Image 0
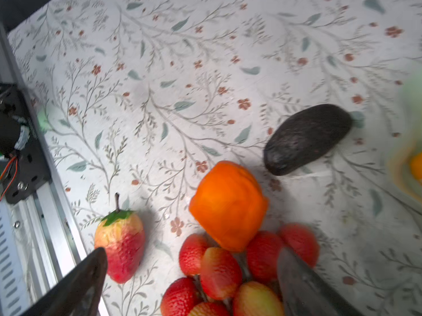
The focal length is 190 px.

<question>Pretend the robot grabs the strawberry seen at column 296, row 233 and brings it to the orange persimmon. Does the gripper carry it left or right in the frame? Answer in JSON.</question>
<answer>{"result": "left"}</answer>
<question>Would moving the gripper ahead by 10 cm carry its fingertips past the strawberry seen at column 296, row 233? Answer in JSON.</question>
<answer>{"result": true}</answer>
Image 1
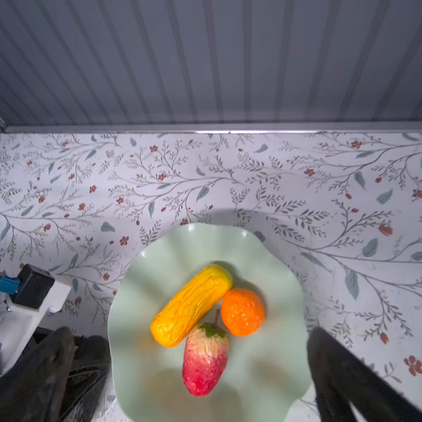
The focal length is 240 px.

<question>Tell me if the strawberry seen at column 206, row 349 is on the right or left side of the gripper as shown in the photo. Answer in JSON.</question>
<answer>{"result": "right"}</answer>
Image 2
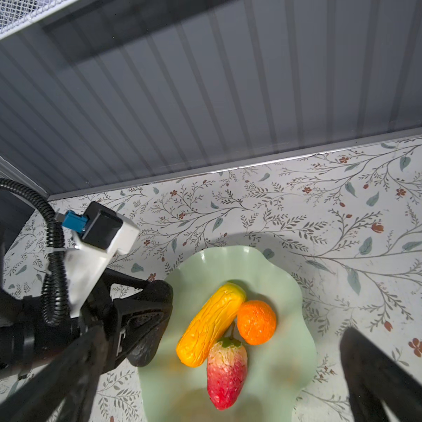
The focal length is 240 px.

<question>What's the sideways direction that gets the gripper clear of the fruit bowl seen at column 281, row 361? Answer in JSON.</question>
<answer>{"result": "left"}</answer>
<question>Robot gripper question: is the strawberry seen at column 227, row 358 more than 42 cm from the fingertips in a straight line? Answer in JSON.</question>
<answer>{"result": false}</answer>
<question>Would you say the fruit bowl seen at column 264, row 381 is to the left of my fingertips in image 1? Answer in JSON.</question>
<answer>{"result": false}</answer>
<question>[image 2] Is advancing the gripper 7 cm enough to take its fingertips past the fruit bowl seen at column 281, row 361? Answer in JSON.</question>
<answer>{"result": false}</answer>
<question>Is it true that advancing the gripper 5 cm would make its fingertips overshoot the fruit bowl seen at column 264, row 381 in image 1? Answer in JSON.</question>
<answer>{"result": false}</answer>
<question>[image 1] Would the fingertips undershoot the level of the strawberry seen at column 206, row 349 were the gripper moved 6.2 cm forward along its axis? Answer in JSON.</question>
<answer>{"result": true}</answer>
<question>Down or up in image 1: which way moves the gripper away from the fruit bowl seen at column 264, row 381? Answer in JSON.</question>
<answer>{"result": "up"}</answer>
